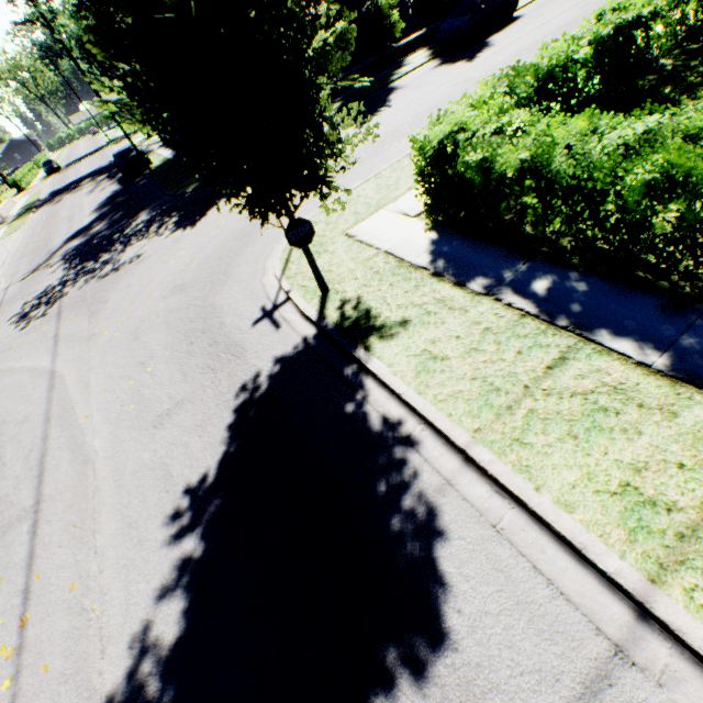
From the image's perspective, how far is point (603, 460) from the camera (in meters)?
3.40

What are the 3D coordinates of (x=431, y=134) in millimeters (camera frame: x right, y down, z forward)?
(1366, -3722, 6031)

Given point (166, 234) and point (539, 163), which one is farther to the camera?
point (166, 234)

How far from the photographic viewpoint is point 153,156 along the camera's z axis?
28469 millimetres

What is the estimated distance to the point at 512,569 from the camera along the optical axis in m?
3.16

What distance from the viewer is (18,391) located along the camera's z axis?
8.57m

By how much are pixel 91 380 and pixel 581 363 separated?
922 centimetres

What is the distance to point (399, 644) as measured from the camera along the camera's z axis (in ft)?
10.0

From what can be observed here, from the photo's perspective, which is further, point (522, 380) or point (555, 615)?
point (522, 380)

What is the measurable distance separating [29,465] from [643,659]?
29.4 ft

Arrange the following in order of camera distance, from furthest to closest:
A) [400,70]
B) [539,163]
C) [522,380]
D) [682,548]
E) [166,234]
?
[400,70], [166,234], [539,163], [522,380], [682,548]

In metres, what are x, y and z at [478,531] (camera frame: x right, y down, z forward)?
(1.24, 1.76, 3.45)

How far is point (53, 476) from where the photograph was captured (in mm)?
6047

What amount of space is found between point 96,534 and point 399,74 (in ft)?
75.3

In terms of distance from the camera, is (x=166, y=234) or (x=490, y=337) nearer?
(x=490, y=337)

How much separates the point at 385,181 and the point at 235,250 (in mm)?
4611

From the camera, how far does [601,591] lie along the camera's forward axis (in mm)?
2877

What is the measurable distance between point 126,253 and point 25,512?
1044cm

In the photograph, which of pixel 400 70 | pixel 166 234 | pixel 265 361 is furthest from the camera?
pixel 400 70

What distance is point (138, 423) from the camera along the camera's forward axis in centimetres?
625

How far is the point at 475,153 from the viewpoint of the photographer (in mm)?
5434

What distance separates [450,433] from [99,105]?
6.02 m

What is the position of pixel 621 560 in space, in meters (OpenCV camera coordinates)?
(2.20, 1.71, 2.87)
